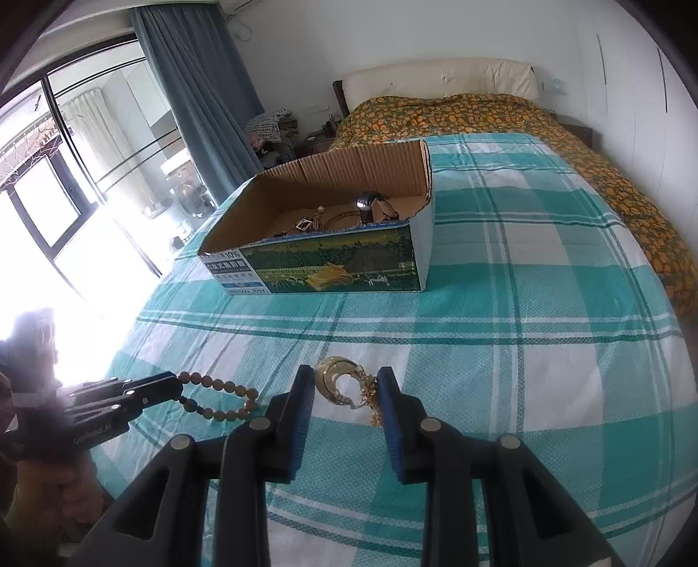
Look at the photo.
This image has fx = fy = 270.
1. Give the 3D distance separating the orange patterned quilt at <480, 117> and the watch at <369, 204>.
1.866 m or so.
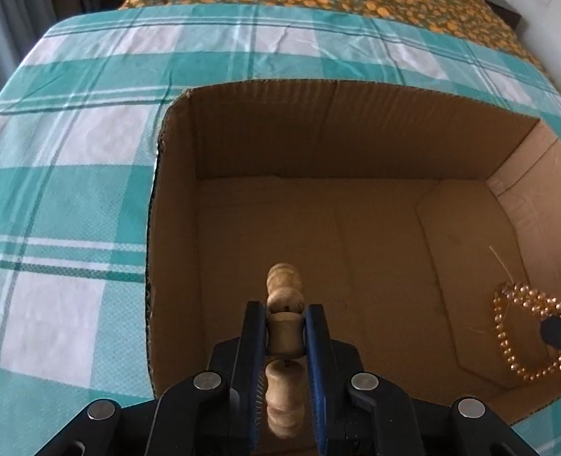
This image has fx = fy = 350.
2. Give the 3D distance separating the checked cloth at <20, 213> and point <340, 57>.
0.374 m or so.
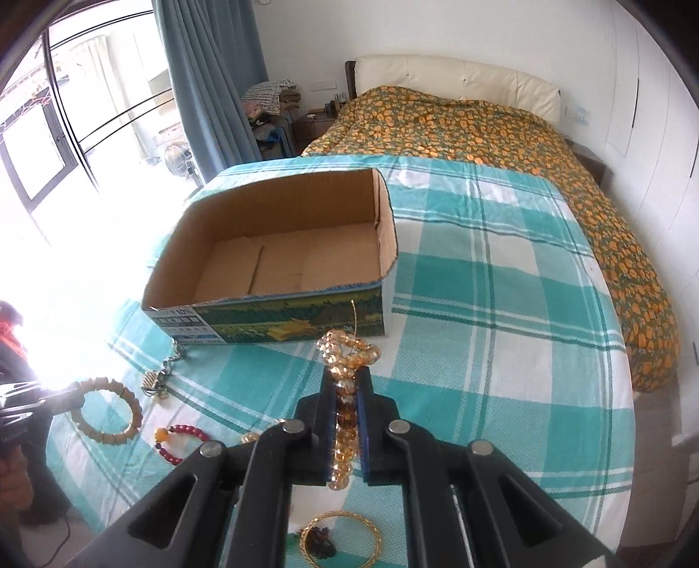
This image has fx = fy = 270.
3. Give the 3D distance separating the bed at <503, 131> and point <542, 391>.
1.840 m or so.
